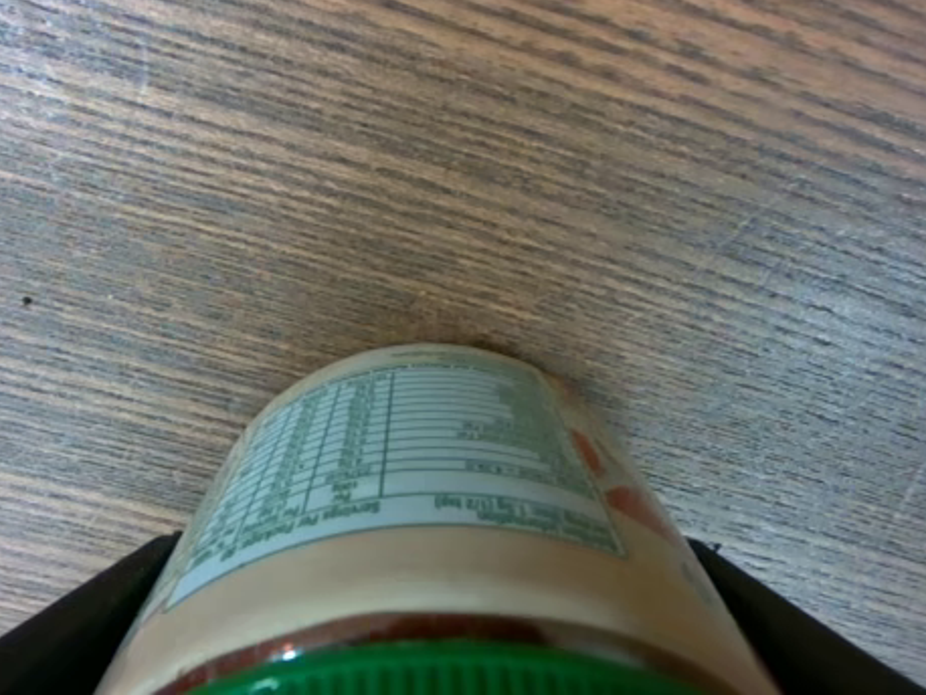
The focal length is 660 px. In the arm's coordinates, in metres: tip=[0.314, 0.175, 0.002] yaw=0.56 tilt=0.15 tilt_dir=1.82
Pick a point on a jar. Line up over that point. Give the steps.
Jar: pixel (431, 550)
Where the gripper would land: (423, 513)
Offset right in the image: about -0.001 m
Offset up in the image: about 0.025 m (as if seen from straight overhead; perspective puts the point's pixel below the landing spot)
Image right, in the arm's axes = (cos(yaw), sin(yaw)) = (cos(0.56), sin(0.56)) = (0.847, 0.531)
Image up, in the arm's axes = (-sin(yaw), cos(yaw)) = (-0.531, 0.847)
Move = offset right * image right + offset up * image up = -0.001 * (0.847, 0.531) + 0.025 * (-0.531, 0.847) = (-0.014, 0.021) m
New position = tip + move = (0.314, 0.175) + (-0.014, 0.021) = (0.300, 0.196) m
Distance to move = sqrt((-0.014)^2 + 0.021^2) = 0.025 m
Lined up to begin with (within 0.02 m)? 0.025 >= 0.02, so no
